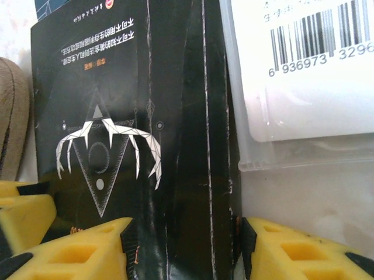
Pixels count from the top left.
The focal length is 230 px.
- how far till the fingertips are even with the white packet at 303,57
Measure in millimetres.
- The white packet at 303,57: 6 millimetres.
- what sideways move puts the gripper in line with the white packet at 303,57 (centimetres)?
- From here, 3.5 centimetres right.
